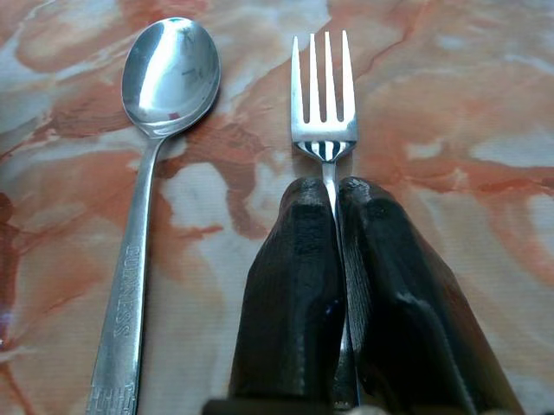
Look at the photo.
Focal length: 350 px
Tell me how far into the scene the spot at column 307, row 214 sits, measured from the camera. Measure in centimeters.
7.3 centimeters from the camera.
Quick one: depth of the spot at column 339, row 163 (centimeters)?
Its depth is about 11.7 centimeters.
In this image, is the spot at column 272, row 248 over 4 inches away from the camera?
No.
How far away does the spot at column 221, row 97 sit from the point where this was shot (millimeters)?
I'd say 138 millimeters.
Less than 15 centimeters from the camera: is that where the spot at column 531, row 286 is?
Yes.
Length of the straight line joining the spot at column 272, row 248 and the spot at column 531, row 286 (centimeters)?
Straight line: 7.8 centimeters.
